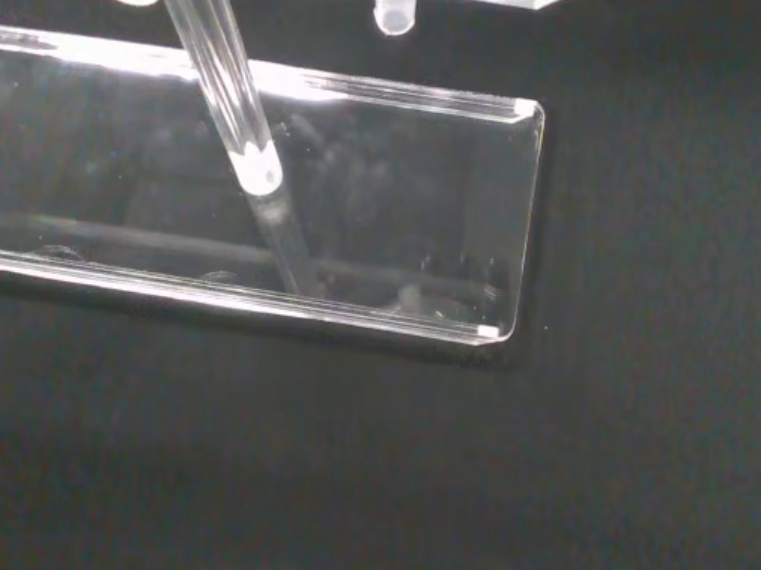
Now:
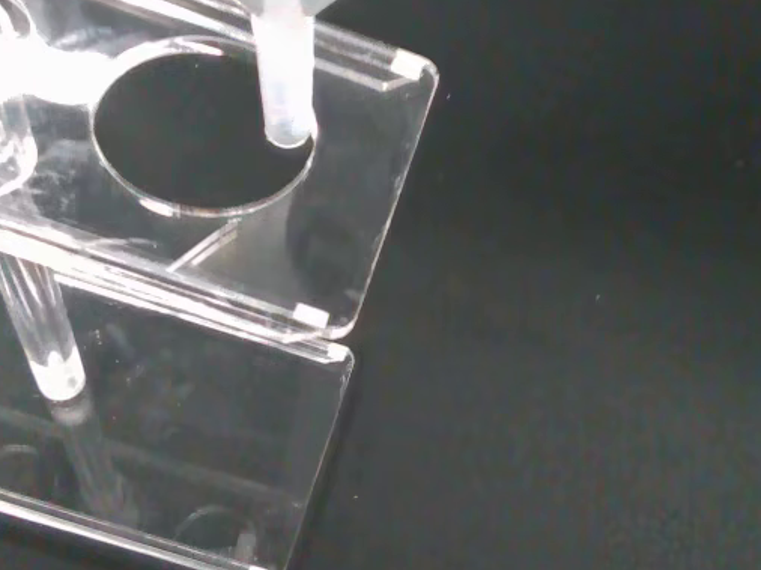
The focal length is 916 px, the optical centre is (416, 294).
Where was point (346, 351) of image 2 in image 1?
[534, 105]
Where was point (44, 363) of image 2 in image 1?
[242, 152]
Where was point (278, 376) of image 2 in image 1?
[471, 144]
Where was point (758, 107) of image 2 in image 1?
out of view
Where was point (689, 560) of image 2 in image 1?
out of view
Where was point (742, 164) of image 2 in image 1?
out of view
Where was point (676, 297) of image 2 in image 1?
out of view
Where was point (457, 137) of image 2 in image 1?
out of view
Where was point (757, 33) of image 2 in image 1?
out of view
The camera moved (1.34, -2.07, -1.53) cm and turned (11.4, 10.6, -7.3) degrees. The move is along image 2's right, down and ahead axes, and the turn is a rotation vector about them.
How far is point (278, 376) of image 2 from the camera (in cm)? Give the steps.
Same point in image 1: (471, 144)
Lens distortion: small
Corrected for the turn = (471, 144) rotated by (-11.4, -10.6, 7.3) degrees = (308, 325)
Shift in y = 325 - 376 = -51 px
Pixels from centre = 325 - 294 = 31 px
Depth = (focal length · move down - pixels from centre · move ahead) / shift = (916 · (-2.07) - 31 · (-1.53)) / (-51) = (-1896.12 - (-47.43)) / (-51) = -1848.69 / (-51) = 36.2 cm
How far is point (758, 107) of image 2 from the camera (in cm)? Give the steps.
Same point in image 1: out of view, so can't triangulate
Depth by eye ≈ 48.8 cm
